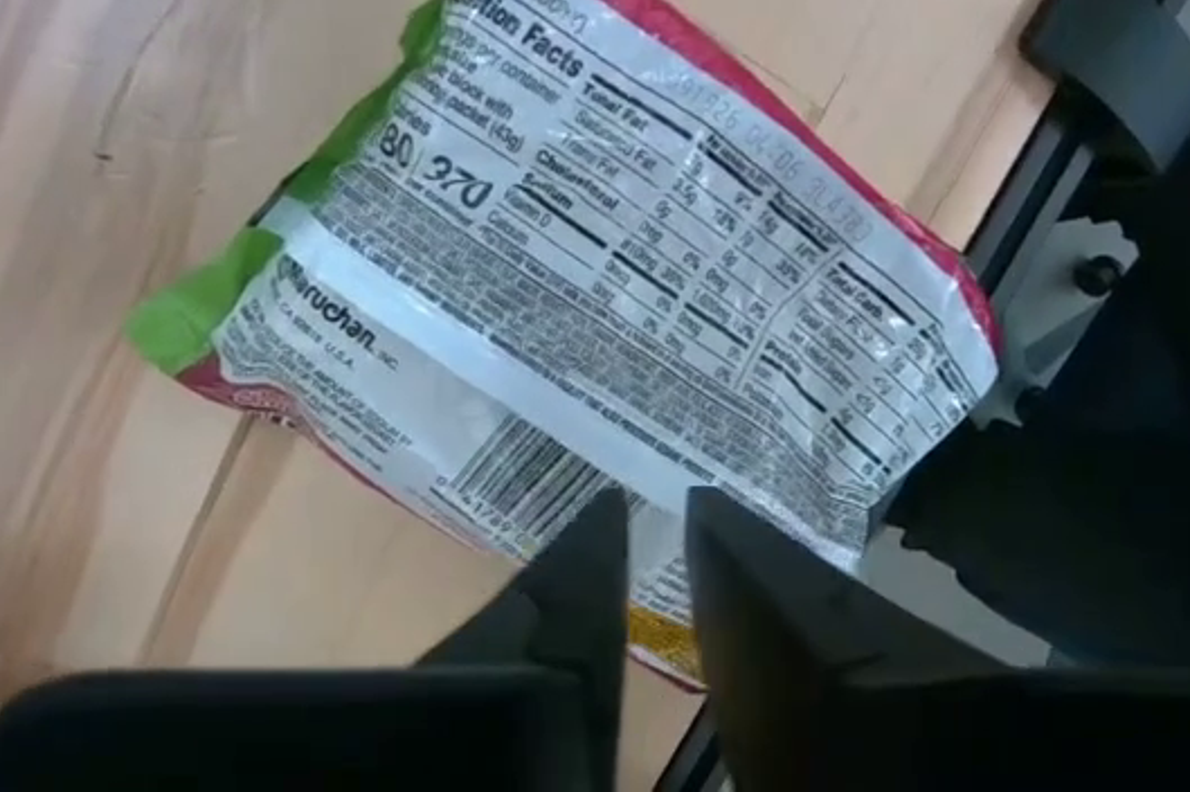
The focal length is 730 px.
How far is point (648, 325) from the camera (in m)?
0.121
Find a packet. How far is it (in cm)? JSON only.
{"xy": [577, 289], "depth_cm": 11.9}
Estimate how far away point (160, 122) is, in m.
0.137
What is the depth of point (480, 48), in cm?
11.2
